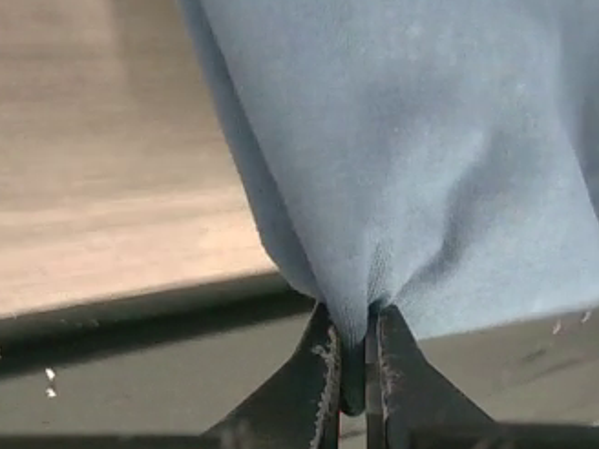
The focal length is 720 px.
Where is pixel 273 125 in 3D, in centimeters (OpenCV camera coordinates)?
(-0.5, -2.0, 14.9)

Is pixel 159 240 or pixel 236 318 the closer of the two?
pixel 159 240

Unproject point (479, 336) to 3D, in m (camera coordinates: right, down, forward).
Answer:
(0.077, 0.048, 0.301)

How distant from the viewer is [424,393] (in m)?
0.10

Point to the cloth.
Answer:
(521, 68)

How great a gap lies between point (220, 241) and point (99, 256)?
37 mm

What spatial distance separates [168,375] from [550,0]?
0.17 m

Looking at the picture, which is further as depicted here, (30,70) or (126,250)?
(126,250)

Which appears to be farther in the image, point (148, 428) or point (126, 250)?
point (148, 428)

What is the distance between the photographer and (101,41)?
0.20m

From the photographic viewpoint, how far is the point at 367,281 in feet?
0.47

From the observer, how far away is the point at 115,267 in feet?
0.73

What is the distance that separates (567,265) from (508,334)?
0.14 meters

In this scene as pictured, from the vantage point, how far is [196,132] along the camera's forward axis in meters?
0.22

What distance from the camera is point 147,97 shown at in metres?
0.21

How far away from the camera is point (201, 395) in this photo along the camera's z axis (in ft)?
0.82

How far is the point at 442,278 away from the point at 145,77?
0.335ft

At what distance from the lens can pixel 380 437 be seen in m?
0.08
